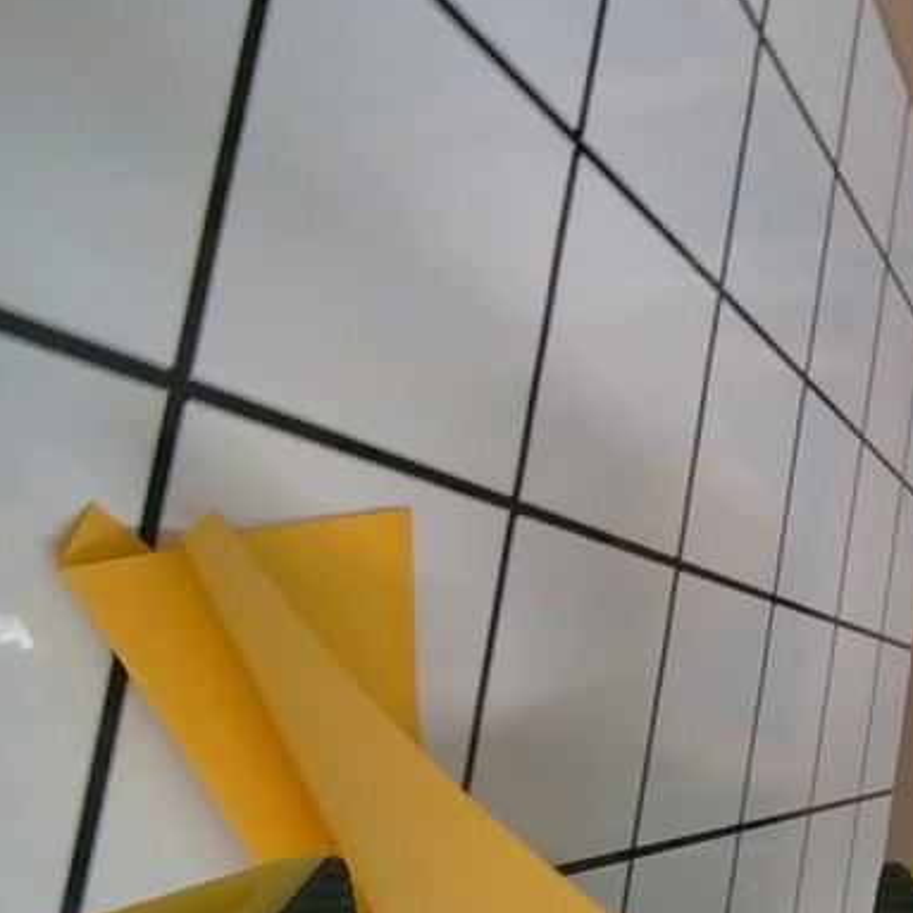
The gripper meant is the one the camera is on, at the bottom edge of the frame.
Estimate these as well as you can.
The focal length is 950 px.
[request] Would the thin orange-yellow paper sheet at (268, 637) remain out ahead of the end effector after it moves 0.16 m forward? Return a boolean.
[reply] false
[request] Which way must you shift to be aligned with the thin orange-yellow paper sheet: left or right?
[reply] left
